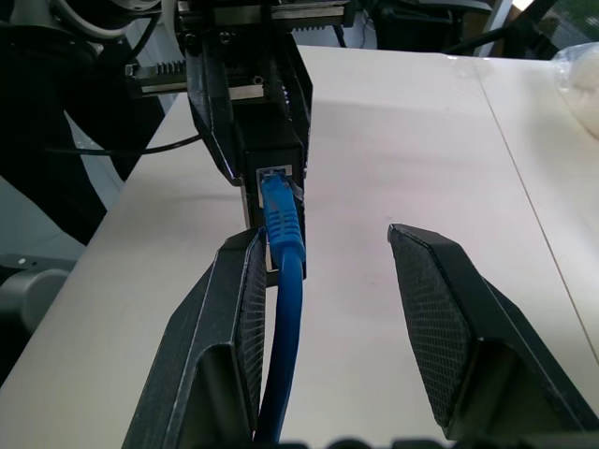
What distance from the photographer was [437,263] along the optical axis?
0.241 feet

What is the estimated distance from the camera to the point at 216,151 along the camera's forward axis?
11.8 cm

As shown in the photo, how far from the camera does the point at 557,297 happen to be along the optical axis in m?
0.288

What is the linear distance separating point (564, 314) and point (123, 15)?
0.381 metres

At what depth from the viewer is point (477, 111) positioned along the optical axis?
1.506ft

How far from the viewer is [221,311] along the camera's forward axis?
66 mm

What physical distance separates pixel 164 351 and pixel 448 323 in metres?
0.051

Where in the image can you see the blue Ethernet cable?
[282, 282]

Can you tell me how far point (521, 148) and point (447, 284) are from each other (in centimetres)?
41.7

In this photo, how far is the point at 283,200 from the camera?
10.5cm

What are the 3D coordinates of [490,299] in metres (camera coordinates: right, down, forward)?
(0.035, 0.014, 0.066)

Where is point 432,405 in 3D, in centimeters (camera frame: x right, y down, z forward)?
(3.0, 3.9, 7.8)

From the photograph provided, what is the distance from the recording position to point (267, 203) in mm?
105

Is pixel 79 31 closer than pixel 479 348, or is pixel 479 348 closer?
pixel 479 348

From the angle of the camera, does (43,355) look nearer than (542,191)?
Yes

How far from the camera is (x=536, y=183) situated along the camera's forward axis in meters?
0.367

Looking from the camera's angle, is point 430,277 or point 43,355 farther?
point 43,355

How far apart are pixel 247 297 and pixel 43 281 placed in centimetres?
40.3
